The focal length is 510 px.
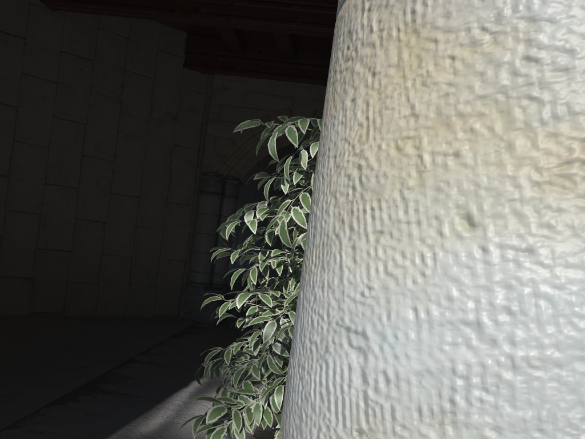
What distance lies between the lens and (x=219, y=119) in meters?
5.98

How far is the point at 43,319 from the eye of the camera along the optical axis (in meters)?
5.07

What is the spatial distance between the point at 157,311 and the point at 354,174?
6.05 metres

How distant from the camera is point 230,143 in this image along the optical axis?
5.97m

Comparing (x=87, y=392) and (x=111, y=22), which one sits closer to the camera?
(x=87, y=392)

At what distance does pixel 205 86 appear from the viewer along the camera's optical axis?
6.07 m

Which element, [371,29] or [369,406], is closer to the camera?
[369,406]

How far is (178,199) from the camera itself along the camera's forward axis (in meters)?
6.01

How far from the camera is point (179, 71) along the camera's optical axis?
231 inches

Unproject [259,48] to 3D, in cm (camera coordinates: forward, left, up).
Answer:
(579, 38, 222)

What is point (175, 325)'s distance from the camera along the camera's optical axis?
222 inches

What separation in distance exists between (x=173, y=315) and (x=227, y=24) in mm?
3369

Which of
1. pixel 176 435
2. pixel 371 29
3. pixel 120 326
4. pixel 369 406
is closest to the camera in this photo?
pixel 369 406

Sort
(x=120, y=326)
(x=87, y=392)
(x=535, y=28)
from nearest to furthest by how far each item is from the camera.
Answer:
(x=535, y=28) < (x=87, y=392) < (x=120, y=326)

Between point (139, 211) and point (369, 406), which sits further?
point (139, 211)

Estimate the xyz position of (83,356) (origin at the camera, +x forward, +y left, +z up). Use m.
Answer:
(4.04, 1.67, -0.90)

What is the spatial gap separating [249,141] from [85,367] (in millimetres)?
3208

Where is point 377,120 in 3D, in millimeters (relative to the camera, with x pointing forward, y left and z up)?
(211, -36, 51)

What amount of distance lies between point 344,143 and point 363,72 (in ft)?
0.10

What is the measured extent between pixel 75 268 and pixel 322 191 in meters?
5.67

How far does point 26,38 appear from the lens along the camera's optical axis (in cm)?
494

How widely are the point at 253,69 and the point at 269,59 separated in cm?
21

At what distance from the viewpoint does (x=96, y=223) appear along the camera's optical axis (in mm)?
5491
